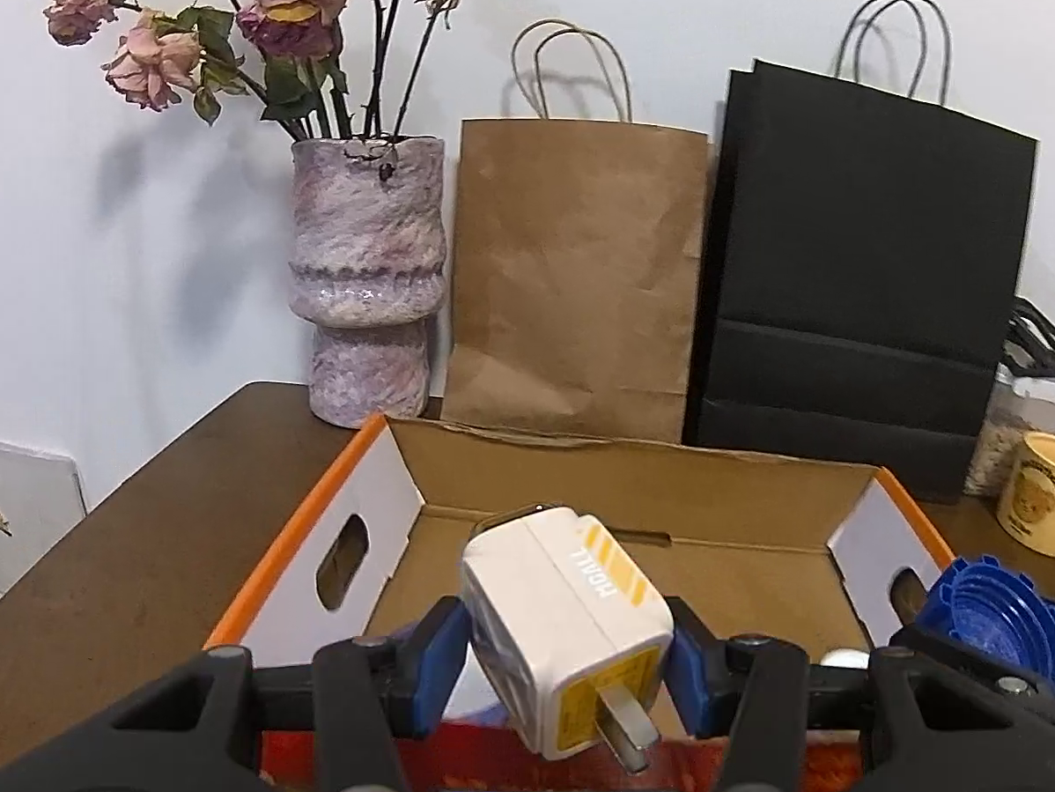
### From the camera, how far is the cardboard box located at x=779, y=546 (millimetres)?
423 millimetres.

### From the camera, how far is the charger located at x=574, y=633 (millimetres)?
123 millimetres.

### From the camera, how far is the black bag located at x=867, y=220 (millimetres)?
433 millimetres.

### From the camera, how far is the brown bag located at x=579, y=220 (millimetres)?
500 millimetres.

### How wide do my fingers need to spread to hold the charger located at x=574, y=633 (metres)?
0.04 metres.

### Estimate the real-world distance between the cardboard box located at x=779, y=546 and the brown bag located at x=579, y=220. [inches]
11 inches.

